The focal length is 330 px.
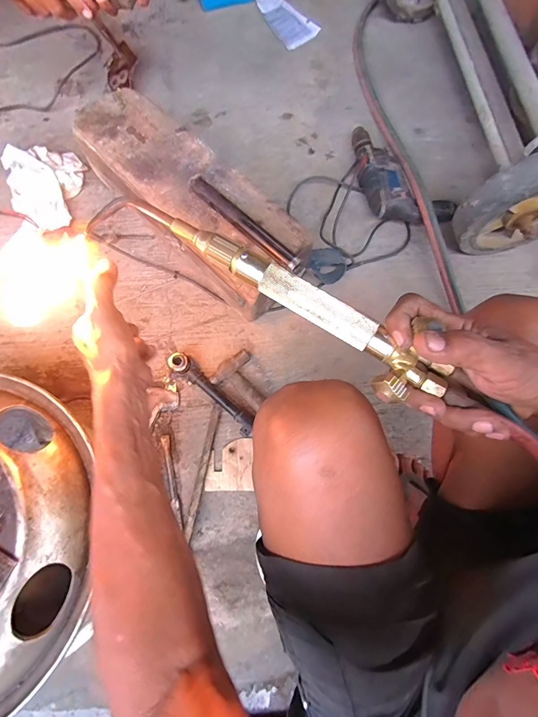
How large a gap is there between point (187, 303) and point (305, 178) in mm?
429

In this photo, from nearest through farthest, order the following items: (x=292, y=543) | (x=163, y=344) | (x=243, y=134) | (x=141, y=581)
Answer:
(x=141, y=581) < (x=292, y=543) < (x=163, y=344) < (x=243, y=134)

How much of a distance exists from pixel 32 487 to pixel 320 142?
897 mm

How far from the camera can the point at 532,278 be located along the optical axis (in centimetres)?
75.7

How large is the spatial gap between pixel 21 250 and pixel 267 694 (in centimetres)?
93.4

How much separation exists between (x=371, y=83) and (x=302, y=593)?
110.5cm

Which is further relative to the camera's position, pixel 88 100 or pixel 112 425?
pixel 88 100

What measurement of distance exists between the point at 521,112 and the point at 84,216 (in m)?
0.985

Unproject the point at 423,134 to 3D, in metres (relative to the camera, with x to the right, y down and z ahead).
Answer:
(0.397, -0.578, 0.862)

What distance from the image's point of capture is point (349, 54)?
35.06 inches

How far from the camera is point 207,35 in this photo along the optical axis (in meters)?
0.899

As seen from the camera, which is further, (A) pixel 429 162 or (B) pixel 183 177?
(A) pixel 429 162

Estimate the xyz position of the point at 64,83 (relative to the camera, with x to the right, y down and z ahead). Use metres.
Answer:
(-0.502, -0.676, 0.822)

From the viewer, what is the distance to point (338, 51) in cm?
88.8

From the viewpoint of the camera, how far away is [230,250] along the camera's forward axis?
28.2cm

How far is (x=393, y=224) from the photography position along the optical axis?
2.522 ft

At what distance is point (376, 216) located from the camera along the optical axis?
2.468 feet

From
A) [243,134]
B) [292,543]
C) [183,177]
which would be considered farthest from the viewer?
[243,134]

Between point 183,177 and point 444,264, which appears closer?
point 183,177

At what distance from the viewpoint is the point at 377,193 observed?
2.336 feet

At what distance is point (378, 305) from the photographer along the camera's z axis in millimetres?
725

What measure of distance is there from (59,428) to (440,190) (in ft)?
3.113

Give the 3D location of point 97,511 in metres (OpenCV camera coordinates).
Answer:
(-0.132, 0.118, 0.257)
